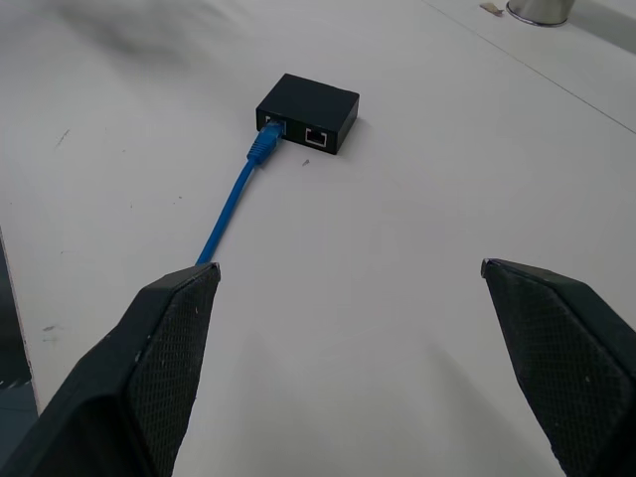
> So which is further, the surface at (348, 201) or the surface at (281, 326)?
I'd go with the surface at (348, 201).
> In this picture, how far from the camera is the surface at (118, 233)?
It's about 19.9cm away.
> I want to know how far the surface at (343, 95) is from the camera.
25.3cm.
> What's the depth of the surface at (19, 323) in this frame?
I'd say 17.0cm.
